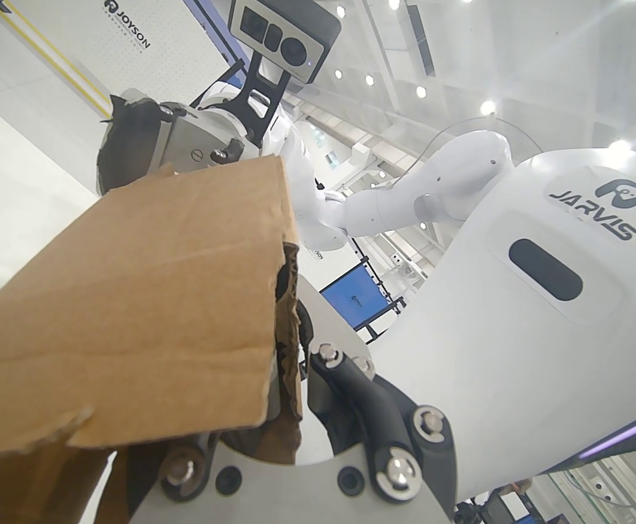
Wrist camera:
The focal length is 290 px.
Query: Next, the distance between the spot at pixel [488, 104] and the spot at pixel [308, 104]. [cm] Number only.
Result: 403.5
Query: Next, the distance between the spot at pixel [347, 341] and the spot at pixel [474, 301]. [cm] Number only.
Result: 24.5
Query: Next, the distance between the spot at pixel [110, 367] and the spot at pixel [493, 34]. [cm] Number only.
Result: 536.4
Query: How much distance separates the camera from the spot at pixel [488, 104]? [cm] Number only.
Result: 453.8
Query: What's the depth to the spot at pixel [529, 438]? [cm] Number only.
Result: 23.9
Query: At what distance from the camera does the spot at pixel [474, 301] appear? [cm] Number only.
Result: 29.4
Query: From where this photo was taken, how far away is the spot at pixel [308, 104]? [cm] Number only.
Result: 704.8
